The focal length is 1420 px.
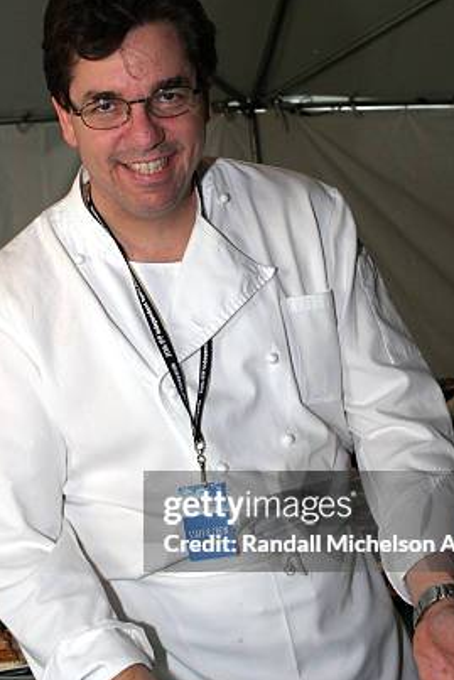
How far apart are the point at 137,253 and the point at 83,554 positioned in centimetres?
36

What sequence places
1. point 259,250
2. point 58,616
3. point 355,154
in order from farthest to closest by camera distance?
point 355,154
point 259,250
point 58,616

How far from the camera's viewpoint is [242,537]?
5.38 feet

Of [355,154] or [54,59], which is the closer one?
[54,59]

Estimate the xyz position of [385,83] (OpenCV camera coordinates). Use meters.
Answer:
(0.65, -1.05, 5.79)

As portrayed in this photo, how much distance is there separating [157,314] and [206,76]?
28cm

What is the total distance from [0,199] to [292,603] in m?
4.56

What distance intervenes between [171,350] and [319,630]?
0.36 m

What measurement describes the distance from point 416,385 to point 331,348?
110 millimetres

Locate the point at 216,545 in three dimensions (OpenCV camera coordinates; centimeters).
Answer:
(-1, 24, 162)

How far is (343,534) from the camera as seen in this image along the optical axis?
1684 mm

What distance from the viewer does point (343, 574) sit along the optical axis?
1667mm

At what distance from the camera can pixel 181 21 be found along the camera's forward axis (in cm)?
155

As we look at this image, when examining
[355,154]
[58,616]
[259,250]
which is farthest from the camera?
[355,154]

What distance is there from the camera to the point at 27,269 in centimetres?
164

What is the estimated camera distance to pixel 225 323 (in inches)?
65.3

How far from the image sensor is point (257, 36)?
5293 millimetres

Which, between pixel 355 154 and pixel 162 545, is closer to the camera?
pixel 162 545

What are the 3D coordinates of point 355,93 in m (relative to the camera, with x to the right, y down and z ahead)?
(0.54, -1.03, 5.91)

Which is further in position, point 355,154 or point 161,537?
point 355,154

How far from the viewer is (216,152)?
591cm

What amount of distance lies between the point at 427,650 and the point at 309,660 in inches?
8.9

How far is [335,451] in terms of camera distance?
169 cm
